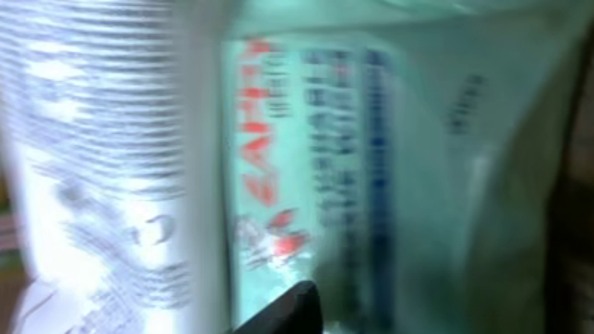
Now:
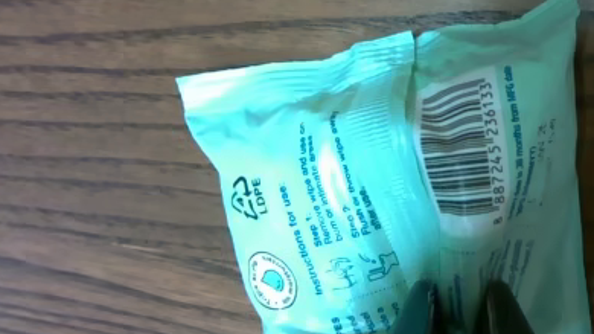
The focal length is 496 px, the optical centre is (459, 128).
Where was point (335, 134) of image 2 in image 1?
moved
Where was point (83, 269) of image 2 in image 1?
out of view
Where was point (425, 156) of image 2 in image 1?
moved
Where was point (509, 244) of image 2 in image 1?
moved
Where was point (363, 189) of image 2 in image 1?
moved
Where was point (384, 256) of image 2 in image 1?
moved
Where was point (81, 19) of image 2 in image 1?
out of view
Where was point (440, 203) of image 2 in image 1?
moved
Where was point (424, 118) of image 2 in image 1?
moved
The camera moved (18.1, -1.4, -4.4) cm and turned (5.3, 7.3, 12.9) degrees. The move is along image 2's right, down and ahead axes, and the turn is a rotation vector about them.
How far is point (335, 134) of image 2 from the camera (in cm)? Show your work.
In image 1: it moved, so can't triangulate
Depth by eye ≈ 9.0 cm
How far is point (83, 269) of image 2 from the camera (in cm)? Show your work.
In image 1: out of view, so can't triangulate
Depth by eye ≈ 13.2 cm
